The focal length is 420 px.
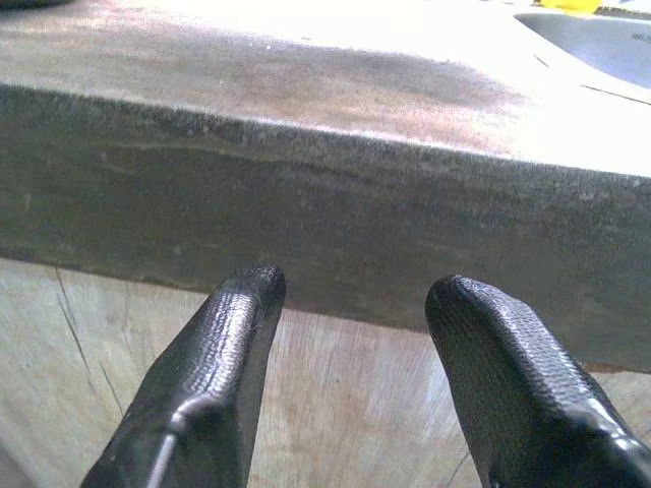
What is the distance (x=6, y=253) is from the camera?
17.5 centimetres

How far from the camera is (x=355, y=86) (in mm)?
159

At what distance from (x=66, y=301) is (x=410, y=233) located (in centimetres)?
19.1

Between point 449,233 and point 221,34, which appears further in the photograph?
point 221,34

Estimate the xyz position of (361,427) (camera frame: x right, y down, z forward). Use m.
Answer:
(0.020, 0.115, 0.251)

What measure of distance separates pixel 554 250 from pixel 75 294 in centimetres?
22.3

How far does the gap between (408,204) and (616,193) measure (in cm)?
5.9

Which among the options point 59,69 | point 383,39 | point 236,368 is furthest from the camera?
point 383,39

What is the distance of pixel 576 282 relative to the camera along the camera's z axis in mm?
137

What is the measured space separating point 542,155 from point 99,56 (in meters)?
0.166

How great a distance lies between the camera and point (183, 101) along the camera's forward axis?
12.9cm

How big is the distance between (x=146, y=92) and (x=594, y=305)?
0.548 ft

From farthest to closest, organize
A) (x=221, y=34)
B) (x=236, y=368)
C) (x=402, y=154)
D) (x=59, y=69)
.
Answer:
(x=221, y=34), (x=59, y=69), (x=402, y=154), (x=236, y=368)

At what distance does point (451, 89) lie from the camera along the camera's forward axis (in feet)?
0.553

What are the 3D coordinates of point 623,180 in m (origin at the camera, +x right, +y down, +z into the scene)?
(0.082, -0.017, 0.115)

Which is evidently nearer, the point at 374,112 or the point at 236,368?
the point at 236,368

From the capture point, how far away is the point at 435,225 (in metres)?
0.132

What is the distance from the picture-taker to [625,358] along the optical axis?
0.510ft

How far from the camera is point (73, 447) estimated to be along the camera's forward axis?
1.131 ft

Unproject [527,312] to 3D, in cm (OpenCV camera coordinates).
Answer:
(3.7, 1.3, 7.6)

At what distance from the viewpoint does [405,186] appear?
0.412 ft

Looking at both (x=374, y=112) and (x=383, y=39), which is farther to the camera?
(x=383, y=39)

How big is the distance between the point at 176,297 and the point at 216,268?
5.5 centimetres
